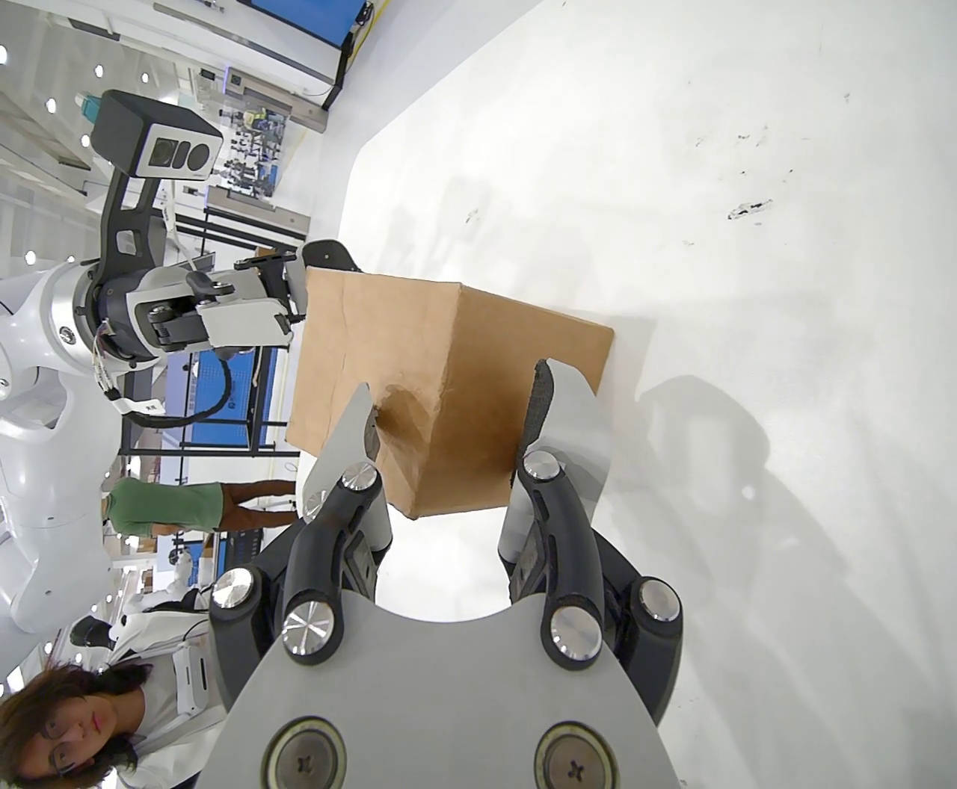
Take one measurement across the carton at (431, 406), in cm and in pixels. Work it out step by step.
True size ≈ 7.5 cm
Opposite edges: (401, 511), (467, 286)
Size in pixels = sqrt((467 - 401)^2 + (511 - 286)^2) = 234 px
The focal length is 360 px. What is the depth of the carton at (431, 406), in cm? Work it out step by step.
Depth = focal length * true size / size in pixels = 360 * 7.5 / 234 = 11.5 cm
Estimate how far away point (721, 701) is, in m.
0.104
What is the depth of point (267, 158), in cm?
366.2
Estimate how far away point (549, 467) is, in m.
0.080
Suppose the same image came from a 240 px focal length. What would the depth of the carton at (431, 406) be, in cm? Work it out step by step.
Depth = focal length * true size / size in pixels = 240 * 7.5 / 234 = 7.7 cm
